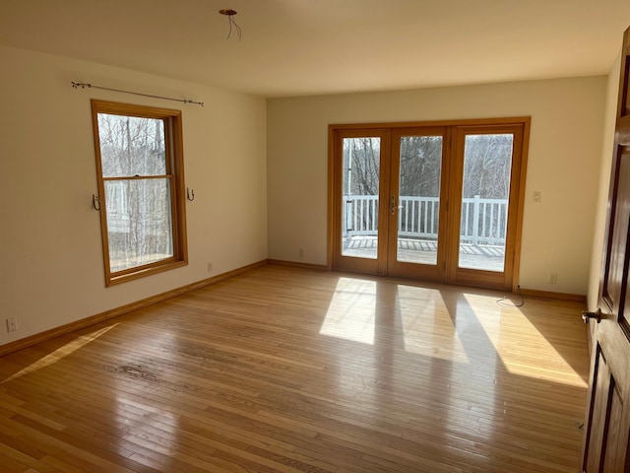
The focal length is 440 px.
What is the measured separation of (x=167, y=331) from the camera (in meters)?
3.97

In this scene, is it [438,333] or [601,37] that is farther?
[438,333]

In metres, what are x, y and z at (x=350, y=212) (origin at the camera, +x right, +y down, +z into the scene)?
(0.50, -0.33, 6.07)

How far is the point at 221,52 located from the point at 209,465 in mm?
2971

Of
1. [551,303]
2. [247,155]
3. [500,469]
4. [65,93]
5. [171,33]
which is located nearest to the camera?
[500,469]

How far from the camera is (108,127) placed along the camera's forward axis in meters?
4.23

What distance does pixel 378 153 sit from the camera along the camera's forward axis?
574 centimetres

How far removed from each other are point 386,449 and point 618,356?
4.52 ft

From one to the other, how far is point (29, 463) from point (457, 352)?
115 inches

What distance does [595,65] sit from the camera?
399 cm

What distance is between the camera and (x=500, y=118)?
4.94 meters

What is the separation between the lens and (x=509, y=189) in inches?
199

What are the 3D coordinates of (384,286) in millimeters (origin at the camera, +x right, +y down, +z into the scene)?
(866, 620, 5461)

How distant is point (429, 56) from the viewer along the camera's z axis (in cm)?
364

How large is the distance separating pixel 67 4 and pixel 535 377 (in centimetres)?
379

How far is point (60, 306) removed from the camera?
3.84 metres

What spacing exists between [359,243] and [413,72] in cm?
251

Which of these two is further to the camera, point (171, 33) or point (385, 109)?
point (385, 109)

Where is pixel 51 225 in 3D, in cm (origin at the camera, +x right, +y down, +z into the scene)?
(-223, -10, 371)

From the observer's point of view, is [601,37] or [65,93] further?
[65,93]

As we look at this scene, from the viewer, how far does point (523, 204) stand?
4.96 meters

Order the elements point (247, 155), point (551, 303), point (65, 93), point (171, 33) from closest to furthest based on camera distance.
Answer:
1. point (171, 33)
2. point (65, 93)
3. point (551, 303)
4. point (247, 155)

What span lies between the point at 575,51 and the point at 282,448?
11.9 feet
